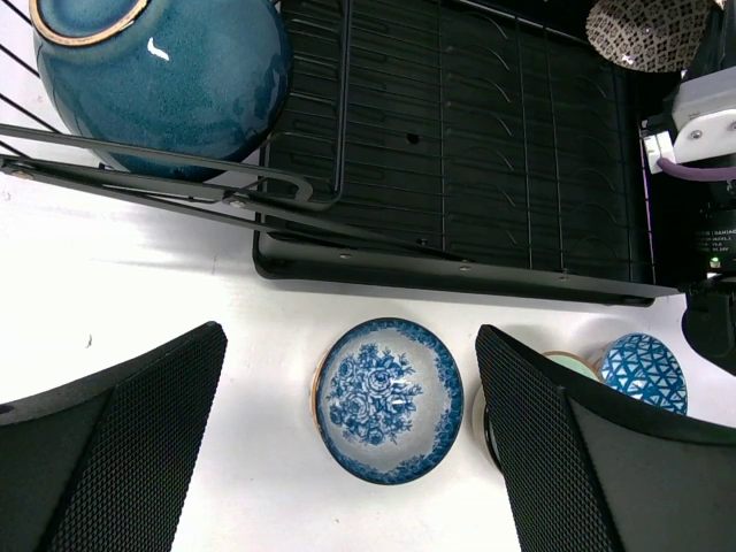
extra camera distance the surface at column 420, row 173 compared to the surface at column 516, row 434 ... 31.1 cm
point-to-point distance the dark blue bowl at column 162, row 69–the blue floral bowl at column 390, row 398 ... 28.6 cm
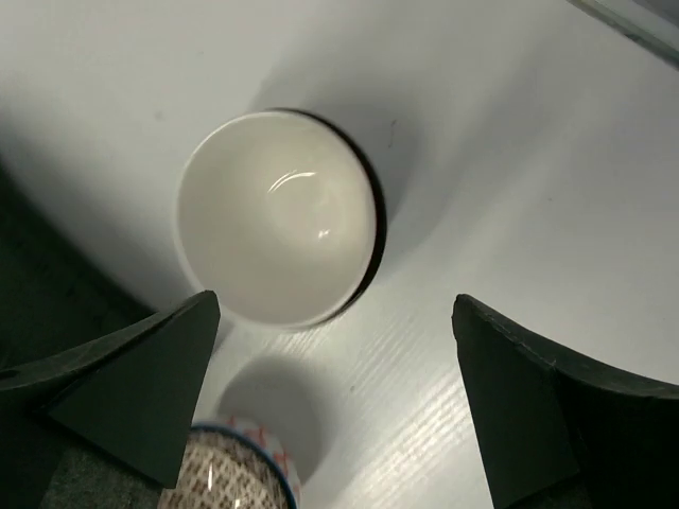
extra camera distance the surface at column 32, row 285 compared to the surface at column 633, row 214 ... 8.9 cm
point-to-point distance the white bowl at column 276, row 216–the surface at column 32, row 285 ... 21.4 cm
